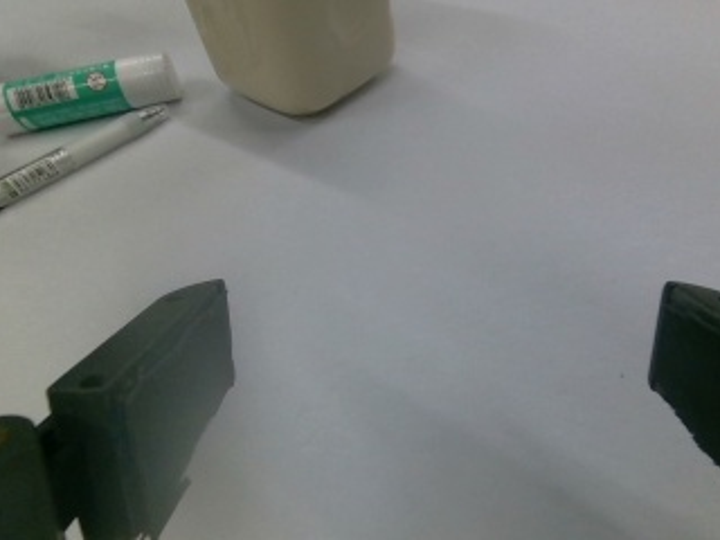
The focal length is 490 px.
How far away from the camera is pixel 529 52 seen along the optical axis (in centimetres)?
26.5

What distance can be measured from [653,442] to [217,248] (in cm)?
16.3

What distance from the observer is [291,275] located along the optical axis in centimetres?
18.3

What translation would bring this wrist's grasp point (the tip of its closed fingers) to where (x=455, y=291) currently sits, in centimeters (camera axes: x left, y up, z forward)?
(-1.6, -0.1, 5.5)

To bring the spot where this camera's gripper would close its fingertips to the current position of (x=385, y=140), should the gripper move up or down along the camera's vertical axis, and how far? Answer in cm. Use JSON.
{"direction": "up", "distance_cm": 6.7}

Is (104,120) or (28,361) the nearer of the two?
(28,361)

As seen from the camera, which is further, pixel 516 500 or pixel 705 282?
pixel 705 282

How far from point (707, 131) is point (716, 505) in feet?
0.53

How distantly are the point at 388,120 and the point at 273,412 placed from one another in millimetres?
153

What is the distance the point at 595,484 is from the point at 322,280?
10.7 centimetres

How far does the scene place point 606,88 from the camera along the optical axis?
0.762ft

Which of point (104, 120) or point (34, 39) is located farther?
point (34, 39)

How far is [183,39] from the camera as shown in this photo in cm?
33.7

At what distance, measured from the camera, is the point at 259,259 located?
0.19 metres

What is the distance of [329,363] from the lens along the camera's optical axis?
15.6 cm

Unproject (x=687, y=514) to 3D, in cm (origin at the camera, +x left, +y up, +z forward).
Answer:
(-7.9, -5.9, 11.2)

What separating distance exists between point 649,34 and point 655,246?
6.61 inches

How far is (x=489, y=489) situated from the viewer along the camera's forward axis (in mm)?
124

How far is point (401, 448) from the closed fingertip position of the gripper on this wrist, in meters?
0.05

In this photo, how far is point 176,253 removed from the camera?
200mm

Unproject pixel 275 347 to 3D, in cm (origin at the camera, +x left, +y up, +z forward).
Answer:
(2.7, -2.6, 16.3)

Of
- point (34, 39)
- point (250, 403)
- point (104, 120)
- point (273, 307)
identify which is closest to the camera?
point (250, 403)

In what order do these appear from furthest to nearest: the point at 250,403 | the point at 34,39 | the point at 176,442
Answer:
the point at 34,39 > the point at 250,403 > the point at 176,442

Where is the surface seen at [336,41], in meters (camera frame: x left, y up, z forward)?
(0.011, 0.105, 0.225)

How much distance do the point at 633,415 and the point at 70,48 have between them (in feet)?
1.33

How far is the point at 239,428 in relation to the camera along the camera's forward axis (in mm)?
146

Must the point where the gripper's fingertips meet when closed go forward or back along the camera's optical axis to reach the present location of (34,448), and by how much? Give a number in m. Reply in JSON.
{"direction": "back", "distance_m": 0.055}
